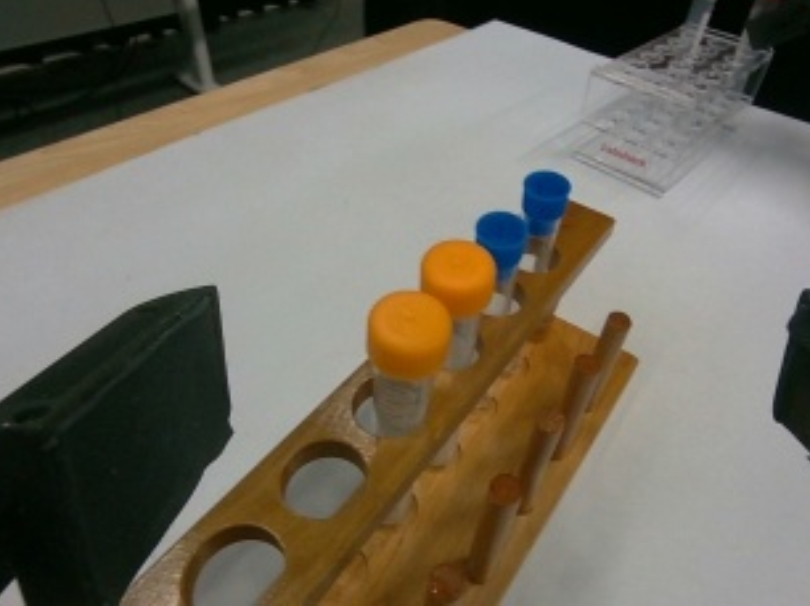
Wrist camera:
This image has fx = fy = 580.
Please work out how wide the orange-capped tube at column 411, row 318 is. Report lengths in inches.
0.7 in
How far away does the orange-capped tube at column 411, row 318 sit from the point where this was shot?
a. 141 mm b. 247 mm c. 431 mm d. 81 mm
a
